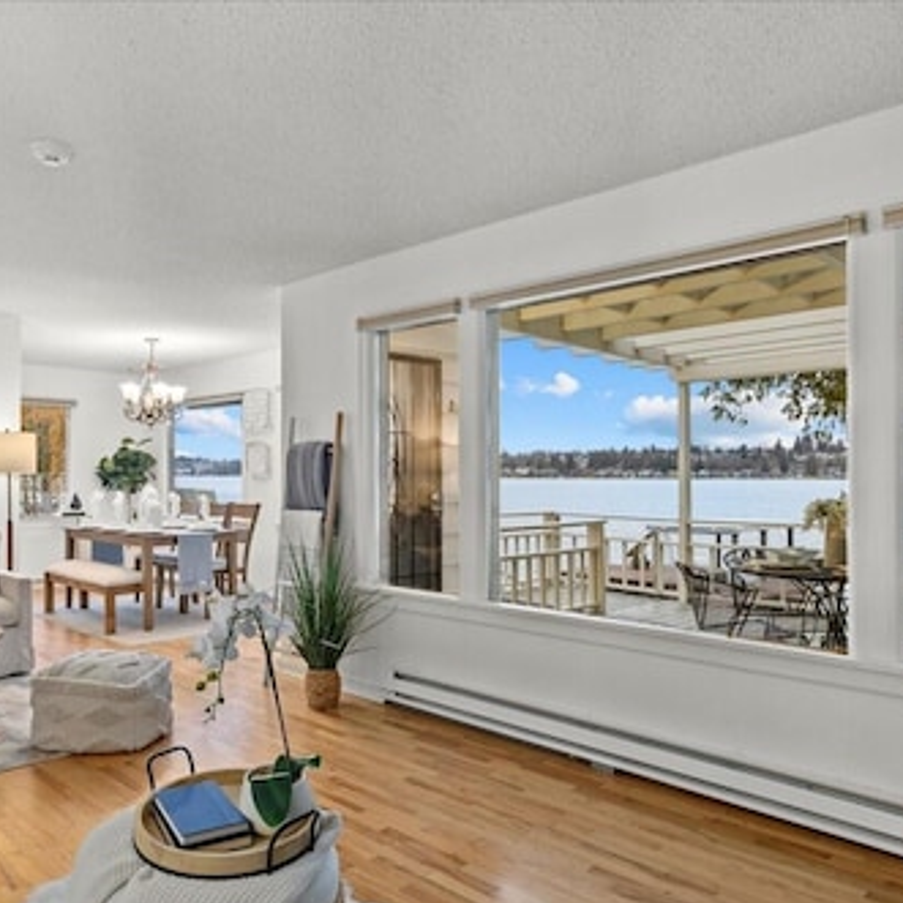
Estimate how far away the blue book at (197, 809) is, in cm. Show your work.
Endpoints: (160, 822), (237, 803)
Actual size ~ 16.0 cm
Apparent size = sqrt((237 - 160)**2 + (822 - 803)**2) = 79 px
Focal length ~ 830 px
Depth = focal length * actual size / apparent size = 830 * 16.0 / 79 = 168.1 cm
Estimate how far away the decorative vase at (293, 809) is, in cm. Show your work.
Endpoints: (242, 812), (305, 776)
Actual size ~ 14.7 cm
Apparent size = sqrt((305 - 242)**2 + (812 - 776)**2) = 73 px
Depth = focal length * actual size / apparent size = 830 * 14.7 / 73 = 167.1 cm
